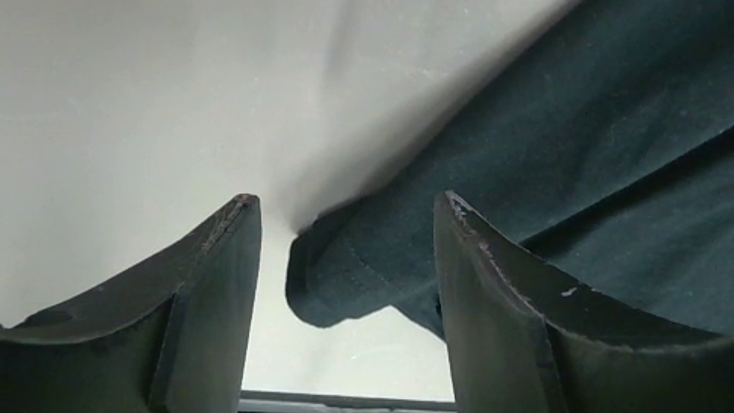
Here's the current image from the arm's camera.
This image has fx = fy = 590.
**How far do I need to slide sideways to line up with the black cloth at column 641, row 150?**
right 4 inches

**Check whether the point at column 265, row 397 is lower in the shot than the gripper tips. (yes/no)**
yes

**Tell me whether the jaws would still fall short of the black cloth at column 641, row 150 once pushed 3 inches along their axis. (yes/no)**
no

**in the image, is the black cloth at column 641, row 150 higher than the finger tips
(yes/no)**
yes

